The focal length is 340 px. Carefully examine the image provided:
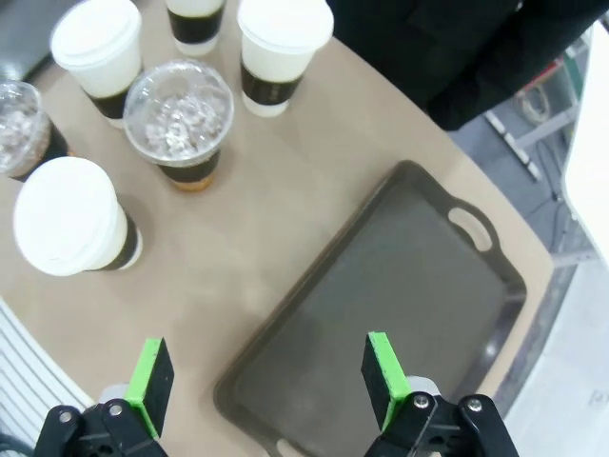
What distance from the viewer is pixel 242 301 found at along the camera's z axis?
1.259ft

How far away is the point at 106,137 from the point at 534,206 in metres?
2.154

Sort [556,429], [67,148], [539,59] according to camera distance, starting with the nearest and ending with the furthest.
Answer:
[67,148] → [539,59] → [556,429]

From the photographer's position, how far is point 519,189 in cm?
174.9

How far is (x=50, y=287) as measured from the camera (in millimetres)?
332

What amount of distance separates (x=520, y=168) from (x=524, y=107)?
0.489 m

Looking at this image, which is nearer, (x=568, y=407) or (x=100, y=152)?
(x=100, y=152)

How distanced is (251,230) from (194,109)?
186 mm

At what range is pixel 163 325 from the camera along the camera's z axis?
1.179 ft

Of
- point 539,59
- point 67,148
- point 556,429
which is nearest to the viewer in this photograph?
point 67,148

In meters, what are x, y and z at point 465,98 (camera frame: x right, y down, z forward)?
(0.273, -0.237, 0.510)

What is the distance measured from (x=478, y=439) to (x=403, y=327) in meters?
0.354

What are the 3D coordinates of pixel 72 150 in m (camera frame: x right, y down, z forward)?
(-0.296, -0.111, 0.360)

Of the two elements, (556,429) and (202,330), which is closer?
(202,330)

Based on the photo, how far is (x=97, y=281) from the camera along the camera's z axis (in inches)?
13.71

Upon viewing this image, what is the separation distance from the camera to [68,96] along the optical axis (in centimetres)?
36.6

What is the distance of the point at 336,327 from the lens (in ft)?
1.312

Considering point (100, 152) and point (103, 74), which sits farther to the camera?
point (100, 152)

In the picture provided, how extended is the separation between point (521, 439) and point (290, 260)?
1651 millimetres

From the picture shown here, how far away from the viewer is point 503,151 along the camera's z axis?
177.4 cm

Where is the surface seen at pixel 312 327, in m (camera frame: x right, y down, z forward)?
(0.009, 0.104, 0.394)

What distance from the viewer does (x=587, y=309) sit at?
1.474 metres

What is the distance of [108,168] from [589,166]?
0.950 meters
